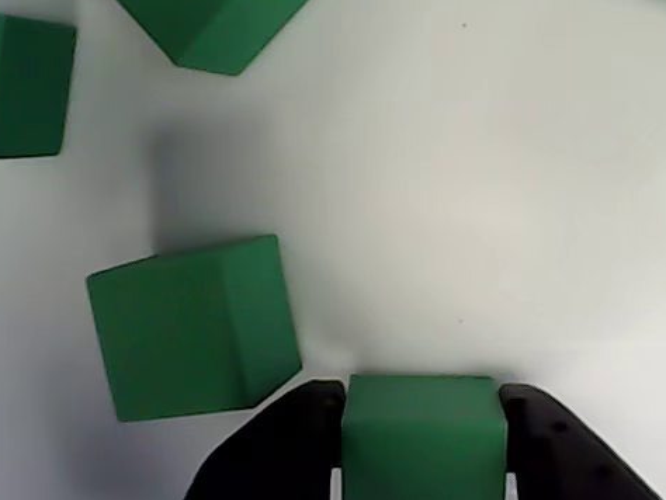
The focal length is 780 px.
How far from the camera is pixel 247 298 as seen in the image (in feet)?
0.321

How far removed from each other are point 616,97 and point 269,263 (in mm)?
52

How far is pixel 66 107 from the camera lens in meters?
0.117

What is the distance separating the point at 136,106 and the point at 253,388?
0.160 ft

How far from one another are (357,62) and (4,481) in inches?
3.93

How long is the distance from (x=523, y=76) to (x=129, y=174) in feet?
0.199

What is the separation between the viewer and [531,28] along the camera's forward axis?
0.325 feet

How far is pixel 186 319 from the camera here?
3.70 inches

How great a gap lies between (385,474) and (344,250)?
32mm

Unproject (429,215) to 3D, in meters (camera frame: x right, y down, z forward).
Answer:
(0.013, -0.005, 0.105)

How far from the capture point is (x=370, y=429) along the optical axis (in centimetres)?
9.2

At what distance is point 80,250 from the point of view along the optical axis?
11.9 centimetres

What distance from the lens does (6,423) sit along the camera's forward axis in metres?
0.127

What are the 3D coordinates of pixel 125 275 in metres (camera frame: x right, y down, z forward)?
(-0.027, 0.003, 0.095)

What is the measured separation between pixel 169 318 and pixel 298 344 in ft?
0.076

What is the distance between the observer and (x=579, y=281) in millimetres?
100

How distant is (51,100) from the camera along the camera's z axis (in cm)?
11.1

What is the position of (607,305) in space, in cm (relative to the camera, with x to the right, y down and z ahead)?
(3.7, 0.8, 10.0)
